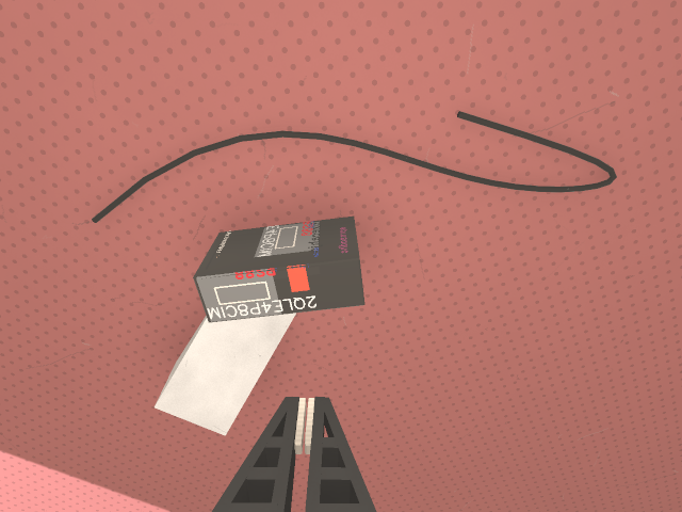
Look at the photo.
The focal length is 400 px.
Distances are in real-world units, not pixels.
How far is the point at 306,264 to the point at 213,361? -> 11.7 centimetres.
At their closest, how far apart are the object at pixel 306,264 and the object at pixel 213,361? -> 0.6 centimetres.
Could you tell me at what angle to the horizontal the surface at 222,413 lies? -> 25 deg.
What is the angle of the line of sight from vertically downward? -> 28 deg.
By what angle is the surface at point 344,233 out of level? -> 90 deg.
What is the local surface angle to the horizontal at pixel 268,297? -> 0 deg.
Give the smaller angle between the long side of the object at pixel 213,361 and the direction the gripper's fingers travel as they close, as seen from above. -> 56 deg.
